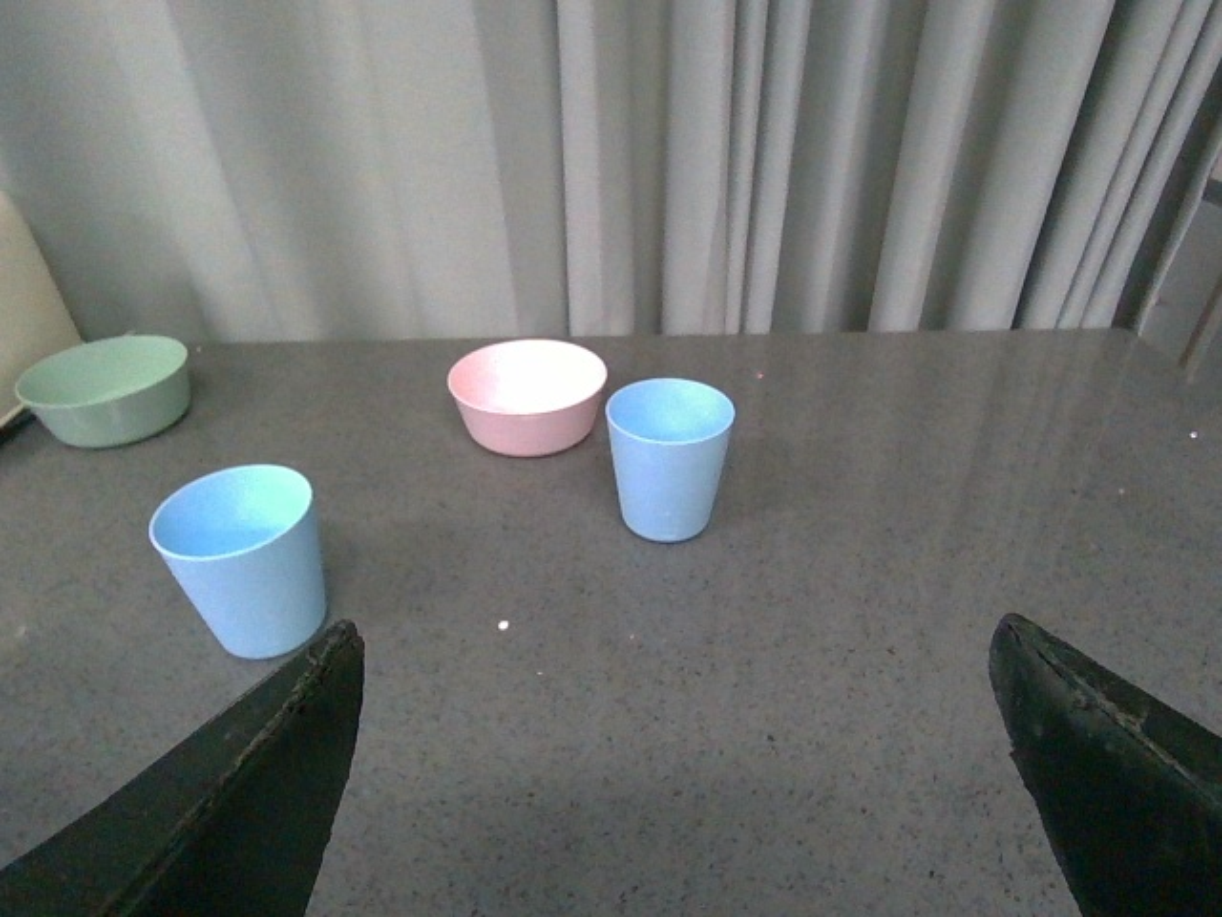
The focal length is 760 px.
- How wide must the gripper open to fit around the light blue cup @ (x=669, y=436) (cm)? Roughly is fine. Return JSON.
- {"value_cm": 6}
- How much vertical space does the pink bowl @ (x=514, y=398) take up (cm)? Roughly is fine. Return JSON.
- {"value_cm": 4}
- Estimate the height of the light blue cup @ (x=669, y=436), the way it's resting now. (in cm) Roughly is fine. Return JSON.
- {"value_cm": 8}
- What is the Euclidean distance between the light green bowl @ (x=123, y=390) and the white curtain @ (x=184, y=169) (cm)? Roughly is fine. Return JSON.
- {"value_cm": 19}
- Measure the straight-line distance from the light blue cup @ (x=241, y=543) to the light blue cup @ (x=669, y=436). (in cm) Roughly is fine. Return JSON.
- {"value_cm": 26}
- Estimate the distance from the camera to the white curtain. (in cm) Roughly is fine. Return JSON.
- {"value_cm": 64}
